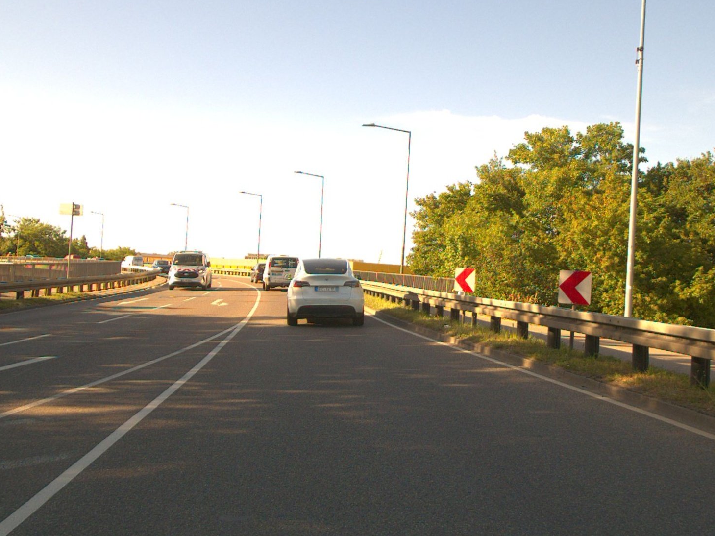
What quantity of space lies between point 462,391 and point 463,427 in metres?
2.11

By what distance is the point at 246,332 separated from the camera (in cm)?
1768

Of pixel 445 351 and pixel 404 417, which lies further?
pixel 445 351

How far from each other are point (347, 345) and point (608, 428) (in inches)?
309

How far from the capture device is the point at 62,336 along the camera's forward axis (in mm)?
16630

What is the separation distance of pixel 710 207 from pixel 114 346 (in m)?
31.0

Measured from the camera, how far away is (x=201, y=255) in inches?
1728

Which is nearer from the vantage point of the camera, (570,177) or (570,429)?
(570,429)

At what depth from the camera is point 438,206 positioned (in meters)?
43.1

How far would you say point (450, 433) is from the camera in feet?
24.0

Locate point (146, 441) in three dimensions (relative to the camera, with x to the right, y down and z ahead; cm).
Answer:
(-185, 145, 693)

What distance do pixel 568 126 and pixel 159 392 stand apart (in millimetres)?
35668

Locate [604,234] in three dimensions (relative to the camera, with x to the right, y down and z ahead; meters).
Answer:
(8.95, -1.15, 28.78)

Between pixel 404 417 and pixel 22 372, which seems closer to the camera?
pixel 404 417

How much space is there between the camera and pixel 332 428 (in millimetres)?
7511

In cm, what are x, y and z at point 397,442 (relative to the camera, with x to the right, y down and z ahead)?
(35, 145, 691)

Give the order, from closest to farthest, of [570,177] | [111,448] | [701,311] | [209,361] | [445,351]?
[111,448], [209,361], [445,351], [701,311], [570,177]

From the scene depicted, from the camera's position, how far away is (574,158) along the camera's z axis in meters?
41.8

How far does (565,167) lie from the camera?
1623 inches

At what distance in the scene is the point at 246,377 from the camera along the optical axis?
1083 centimetres

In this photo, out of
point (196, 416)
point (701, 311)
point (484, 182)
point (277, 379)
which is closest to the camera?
point (196, 416)

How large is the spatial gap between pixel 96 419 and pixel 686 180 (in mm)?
36478

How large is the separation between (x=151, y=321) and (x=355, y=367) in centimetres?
1047
